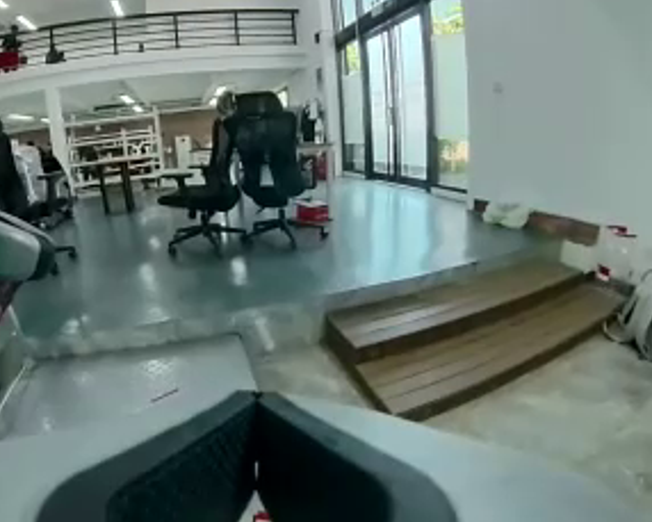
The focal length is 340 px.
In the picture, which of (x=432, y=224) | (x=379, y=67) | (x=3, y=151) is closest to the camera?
(x=3, y=151)

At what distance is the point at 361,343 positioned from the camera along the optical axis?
62.23 inches

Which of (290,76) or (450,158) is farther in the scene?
(290,76)

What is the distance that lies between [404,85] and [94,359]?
4899 mm

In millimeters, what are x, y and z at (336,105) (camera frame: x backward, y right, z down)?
(-6220, 266, -2956)

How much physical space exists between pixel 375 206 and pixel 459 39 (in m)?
2.19

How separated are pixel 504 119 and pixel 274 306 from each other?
2706mm

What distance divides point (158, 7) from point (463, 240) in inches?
275.42

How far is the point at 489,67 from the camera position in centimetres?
287.3

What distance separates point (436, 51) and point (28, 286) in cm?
487.3

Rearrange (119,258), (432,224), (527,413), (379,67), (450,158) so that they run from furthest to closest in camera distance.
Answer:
(379,67) → (450,158) → (432,224) → (119,258) → (527,413)

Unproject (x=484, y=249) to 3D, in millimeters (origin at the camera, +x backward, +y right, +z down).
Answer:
(-2405, 1126, -67)

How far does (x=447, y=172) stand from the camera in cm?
423.9

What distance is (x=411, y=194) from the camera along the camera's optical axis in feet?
14.40

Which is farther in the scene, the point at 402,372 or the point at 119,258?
the point at 119,258

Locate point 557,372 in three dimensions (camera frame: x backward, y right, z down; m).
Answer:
(-1.571, 1.147, 0.558)

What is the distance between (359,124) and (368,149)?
0.54m

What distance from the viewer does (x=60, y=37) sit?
4660 millimetres

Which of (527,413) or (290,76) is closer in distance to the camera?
(527,413)

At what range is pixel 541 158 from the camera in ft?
8.76

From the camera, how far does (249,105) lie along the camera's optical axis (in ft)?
6.65

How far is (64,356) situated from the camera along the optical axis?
134.3 cm

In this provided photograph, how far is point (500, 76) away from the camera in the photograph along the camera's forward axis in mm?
2792
